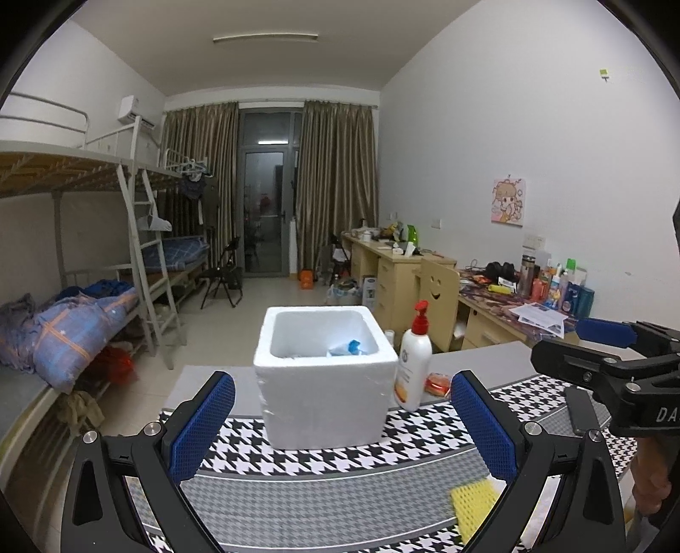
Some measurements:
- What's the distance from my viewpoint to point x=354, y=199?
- about 366 cm
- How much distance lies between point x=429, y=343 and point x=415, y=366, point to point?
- about 4 cm
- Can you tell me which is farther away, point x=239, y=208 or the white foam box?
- point x=239, y=208
